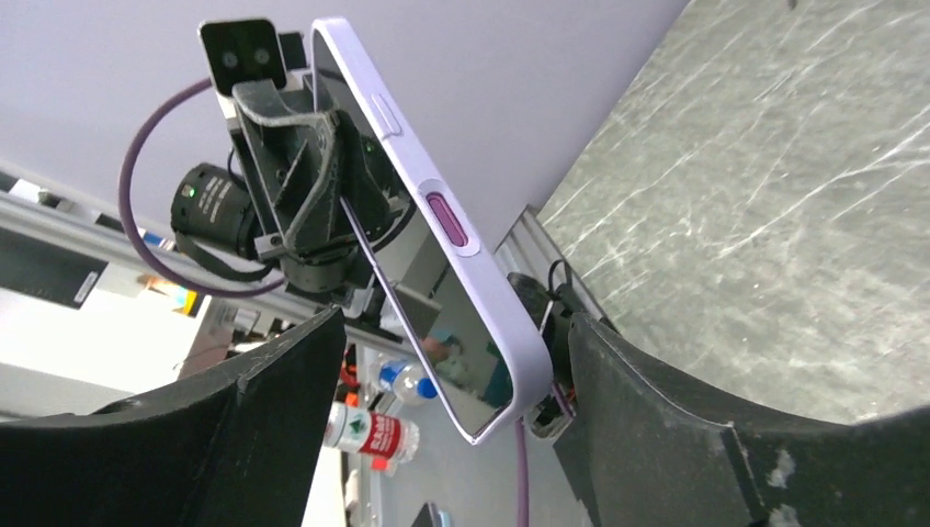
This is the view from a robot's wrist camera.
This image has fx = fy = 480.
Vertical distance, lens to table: 352 mm
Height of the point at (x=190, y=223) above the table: 383 mm
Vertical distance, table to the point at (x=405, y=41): 280 mm
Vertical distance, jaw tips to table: 287 mm
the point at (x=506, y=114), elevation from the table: 117 mm
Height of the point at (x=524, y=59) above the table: 137 mm
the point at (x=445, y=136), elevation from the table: 175 mm
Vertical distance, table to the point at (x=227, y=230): 362 mm
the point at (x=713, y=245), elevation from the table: 0 mm
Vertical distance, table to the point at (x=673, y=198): 0 mm
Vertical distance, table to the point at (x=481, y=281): 299 mm
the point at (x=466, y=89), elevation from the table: 183 mm
